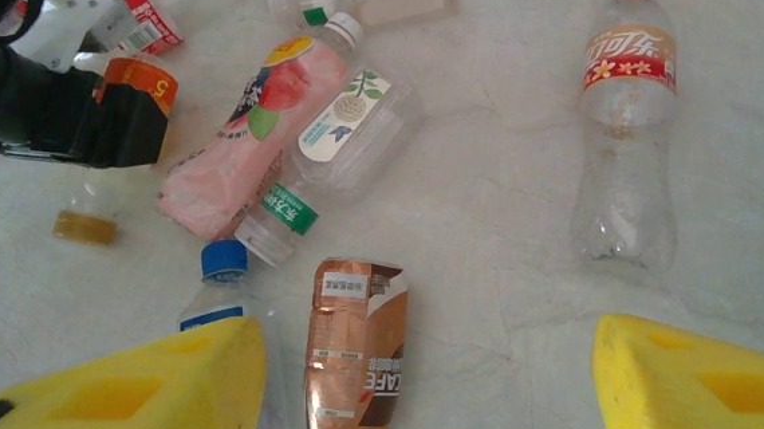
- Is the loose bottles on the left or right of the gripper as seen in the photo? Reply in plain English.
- Looks like right.
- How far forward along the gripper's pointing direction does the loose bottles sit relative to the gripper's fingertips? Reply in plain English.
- 25.3 centimeters.
